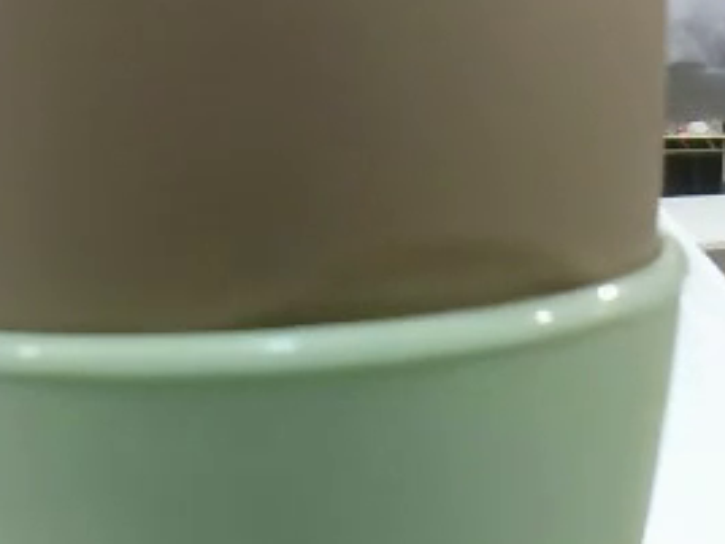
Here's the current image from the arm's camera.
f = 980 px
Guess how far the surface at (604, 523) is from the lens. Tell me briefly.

Looks like 7.3 cm.

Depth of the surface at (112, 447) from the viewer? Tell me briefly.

It's 5.9 cm away.

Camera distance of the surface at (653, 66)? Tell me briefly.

Maybe 7.2 cm.

